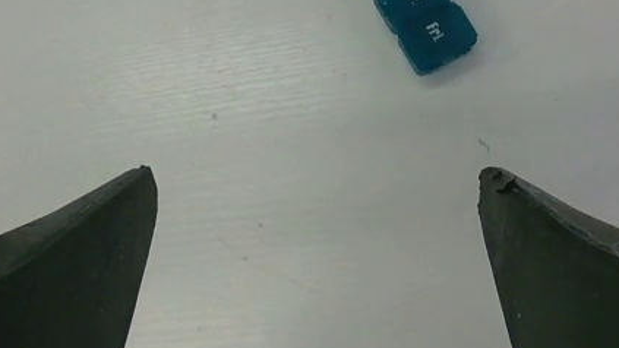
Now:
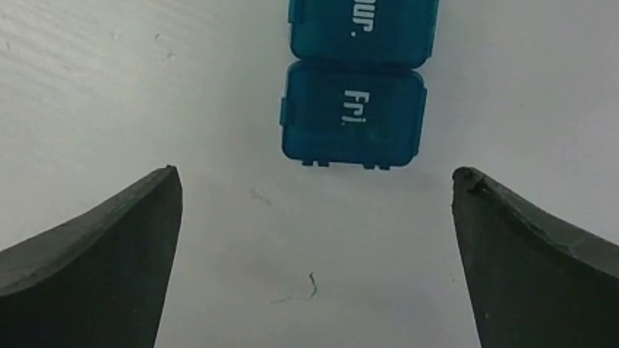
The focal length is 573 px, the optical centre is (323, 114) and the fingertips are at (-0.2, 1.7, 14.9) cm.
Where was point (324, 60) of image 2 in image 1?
[408, 20]
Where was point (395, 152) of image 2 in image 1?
[467, 39]
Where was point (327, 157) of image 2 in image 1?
[438, 59]
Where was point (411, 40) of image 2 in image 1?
out of view
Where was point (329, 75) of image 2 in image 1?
[415, 24]
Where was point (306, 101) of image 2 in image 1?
[413, 41]
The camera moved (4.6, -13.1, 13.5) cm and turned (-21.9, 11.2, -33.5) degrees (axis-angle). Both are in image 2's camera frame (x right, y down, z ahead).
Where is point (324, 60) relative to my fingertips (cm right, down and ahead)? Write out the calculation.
Match in image 1: (408, 20)
Lens distortion: small
Corrected for the turn = (408, 20) rotated by (21.9, -11.2, 33.5) degrees = (414, -174)
Shift in y = -174 − 60 = -234 px
Pixels from centre = -174 − 114 = -288 px
Depth = (focal length × move down − pixels from centre × move ahead) ÷ shift = (573 × (-13.1) − (-288) × 13.5) ÷ (-234) = (-7506.3 − (-3888)) ÷ (-234) = -3618.3 ÷ (-234) = 15.5 cm
Right of the camera = (x − centre x) × depth ÷ focal length = (324 − 323) × 15.5 ÷ 573 = 0.0 cm
Down from the camera = (y − centre y) × depth ÷ focal length = (60 − 114) × 15.5 ÷ 573 = -1.5 cm
From the fingertips = (right, down, depth) − fingertips = (0.0, -1.5, 15.5) − (-0.2, 1.7, 14.9) = (0.2, -3.2, 0.6) cm
Would the fingertips close on that exact spot? no
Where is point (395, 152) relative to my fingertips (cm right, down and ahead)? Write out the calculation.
Match in image 1: (467, 39)
Lens distortion: small
Corrected for the turn = (467, 39) rotated by (21.9, -11.2, 33.5) degrees = (449, -116)
Shift in y = -116 − 152 = -268 px
Pixels from centre = -116 − 114 = -230 px
Depth = (focal length × move down − pixels from centre × move ahead) ÷ shift = (573 × (-13.1) − (-230) × 13.5) ÷ (-268) = (-7506.3 − (-3105)) ÷ (-268) = -4401.3 ÷ (-268) = 16.4 cm
Right of the camera = (x − centre x) × depth ÷ focal length = (395 − 323) × 16.4 ÷ 573 = 2.1 cm
Down from the camera = (y − centre y) × depth ÷ focal length = (152 − 114) × 16.4 ÷ 573 = 1.1 cm
From the fingertips = (right, down, depth) − fingertips = (2.1, 1.1, 16.4) − (-0.2, 1.7, 14.9) = (2.3, -0.6, 1.5) cm
Would the fingertips close on that exact spot? maybe
